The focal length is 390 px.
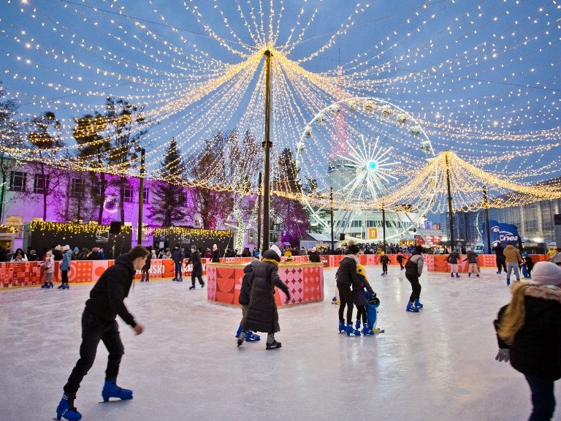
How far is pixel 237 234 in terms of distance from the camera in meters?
32.6

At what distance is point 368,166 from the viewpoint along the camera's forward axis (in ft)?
104

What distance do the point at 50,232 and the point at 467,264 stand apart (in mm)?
24112

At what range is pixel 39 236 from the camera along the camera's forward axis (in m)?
21.6

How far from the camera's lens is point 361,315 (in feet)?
22.0

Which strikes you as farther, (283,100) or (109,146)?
(109,146)

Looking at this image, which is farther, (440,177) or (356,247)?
(440,177)

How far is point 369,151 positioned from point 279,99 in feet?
63.5

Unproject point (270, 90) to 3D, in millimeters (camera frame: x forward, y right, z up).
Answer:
(10520, -271, 3280)

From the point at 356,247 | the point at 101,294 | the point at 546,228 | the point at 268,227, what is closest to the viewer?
the point at 101,294

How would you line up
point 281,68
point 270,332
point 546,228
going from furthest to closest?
point 546,228, point 281,68, point 270,332

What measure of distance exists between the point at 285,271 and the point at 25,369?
6174 mm

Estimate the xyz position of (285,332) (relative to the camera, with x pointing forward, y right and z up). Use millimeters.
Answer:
(6893, 97, -2171)

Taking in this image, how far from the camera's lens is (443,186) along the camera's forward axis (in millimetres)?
27586

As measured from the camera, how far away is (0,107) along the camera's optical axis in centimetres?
1992

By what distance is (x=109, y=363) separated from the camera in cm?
366

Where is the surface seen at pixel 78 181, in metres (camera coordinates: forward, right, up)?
(28.41, -15.00, 2.15)

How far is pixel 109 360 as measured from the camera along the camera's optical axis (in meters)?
3.67

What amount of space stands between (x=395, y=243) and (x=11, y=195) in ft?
137

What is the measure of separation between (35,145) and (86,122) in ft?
61.0

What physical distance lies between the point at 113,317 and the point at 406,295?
1033 centimetres

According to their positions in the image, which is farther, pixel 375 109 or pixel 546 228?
pixel 546 228

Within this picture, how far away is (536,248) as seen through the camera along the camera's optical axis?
28.2 m
